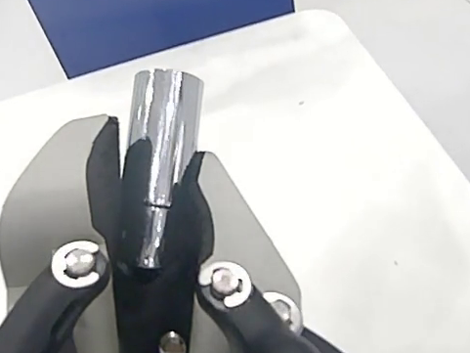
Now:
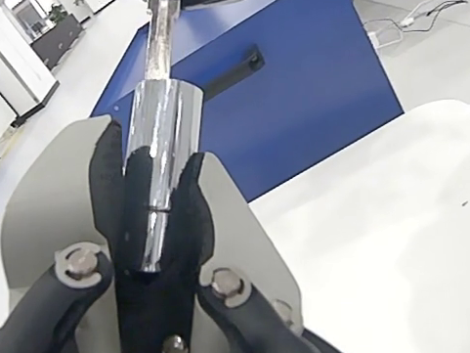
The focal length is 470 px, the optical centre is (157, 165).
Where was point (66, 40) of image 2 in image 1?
out of view
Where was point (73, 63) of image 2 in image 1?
out of view
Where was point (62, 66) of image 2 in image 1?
out of view
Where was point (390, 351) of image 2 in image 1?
hidden
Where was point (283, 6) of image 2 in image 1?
out of view
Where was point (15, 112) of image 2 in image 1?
out of view
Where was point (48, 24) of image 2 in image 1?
out of view
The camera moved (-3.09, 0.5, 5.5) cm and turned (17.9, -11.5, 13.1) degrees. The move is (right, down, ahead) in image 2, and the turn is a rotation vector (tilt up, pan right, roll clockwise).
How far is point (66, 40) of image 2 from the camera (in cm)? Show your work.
Same point in image 1: out of view, so can't triangulate
Estimated depth ≈ 776.4 cm
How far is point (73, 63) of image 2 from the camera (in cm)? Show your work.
Same point in image 1: out of view, so can't triangulate
Estimated depth ≈ 722.7 cm
